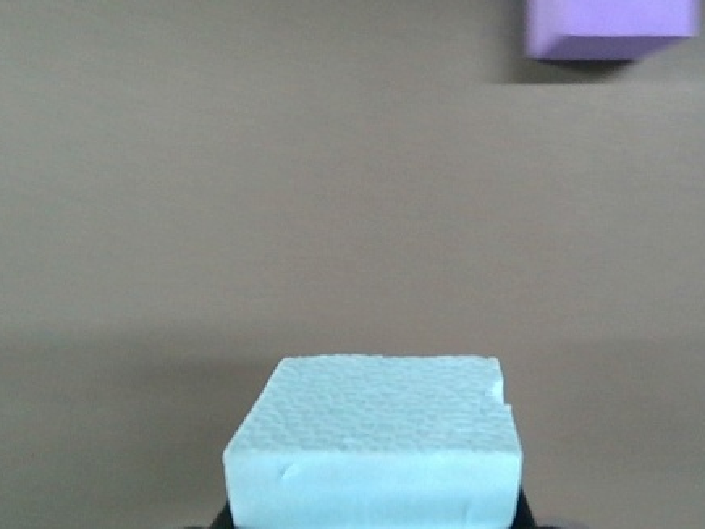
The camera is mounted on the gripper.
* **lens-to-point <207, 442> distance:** 37.1cm
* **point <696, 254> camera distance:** 34.2cm
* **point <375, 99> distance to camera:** 34.1cm
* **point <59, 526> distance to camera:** 38.3cm
